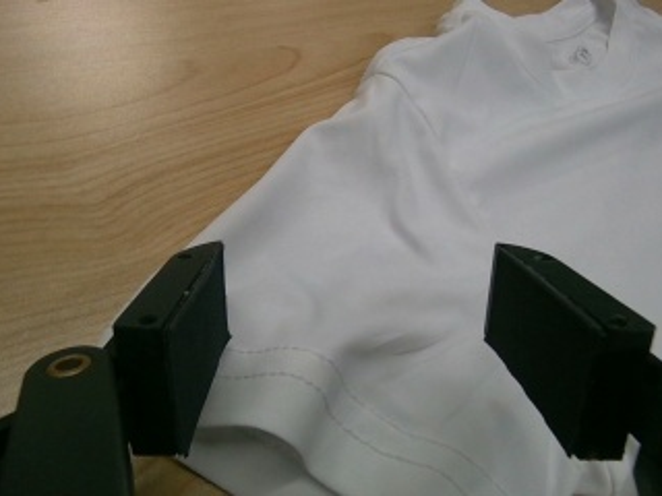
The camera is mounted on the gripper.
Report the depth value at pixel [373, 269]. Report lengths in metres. 0.117
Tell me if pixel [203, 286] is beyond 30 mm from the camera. Yes
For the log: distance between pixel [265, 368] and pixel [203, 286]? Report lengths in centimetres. 2.4
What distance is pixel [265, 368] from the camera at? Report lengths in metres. 0.092
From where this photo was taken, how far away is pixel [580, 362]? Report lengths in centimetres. 7.0
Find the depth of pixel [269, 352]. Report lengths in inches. 3.7
